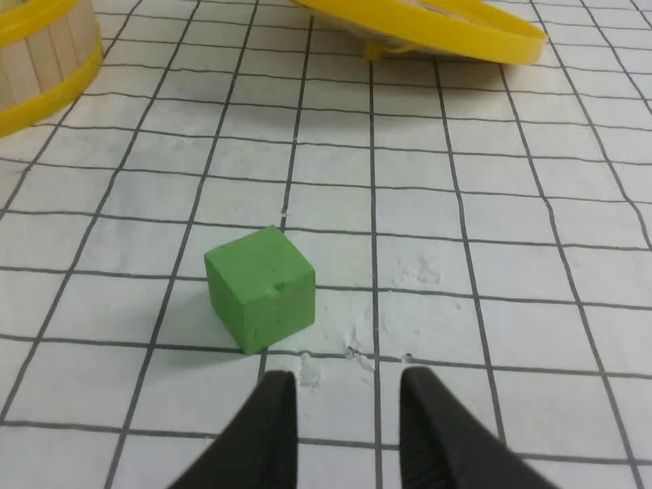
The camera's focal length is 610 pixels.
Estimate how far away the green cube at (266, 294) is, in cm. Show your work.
True span: about 4.7 cm
Opposite edges: (239, 239), (287, 337)
Apparent span = sqrt((287 - 239)^2 + (337 - 239)^2) = 109 px
Distance from the camera = focal length * true span / apparent span = 610 * 4.7 / 109 = 26.3 cm
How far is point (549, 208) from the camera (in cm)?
34.3
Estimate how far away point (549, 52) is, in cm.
48.2
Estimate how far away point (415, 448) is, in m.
0.102
